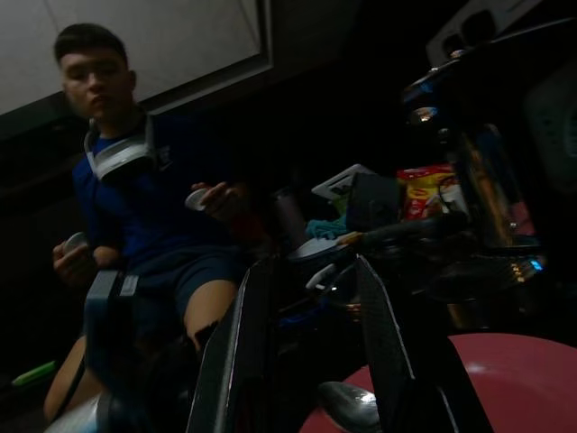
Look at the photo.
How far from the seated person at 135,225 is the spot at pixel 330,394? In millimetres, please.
843 millimetres.
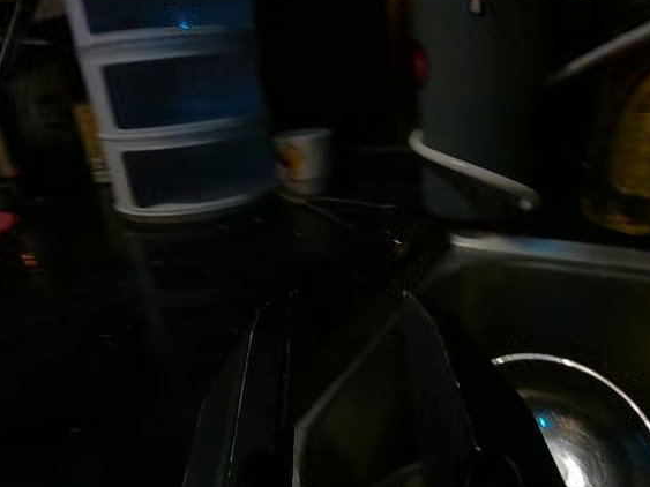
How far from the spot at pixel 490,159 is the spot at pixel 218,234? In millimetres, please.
290 millimetres.
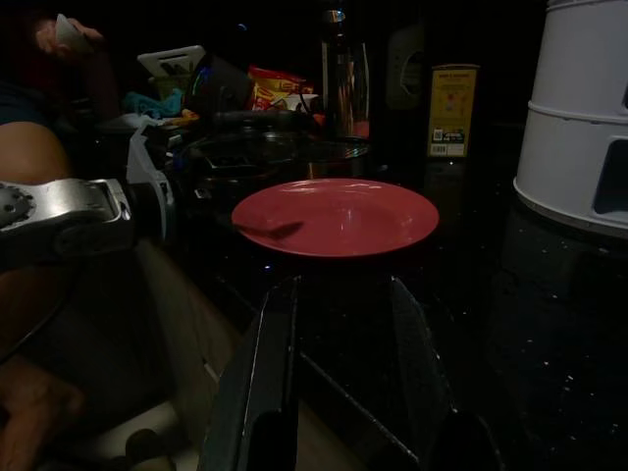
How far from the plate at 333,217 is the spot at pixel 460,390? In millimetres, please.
381 millimetres.
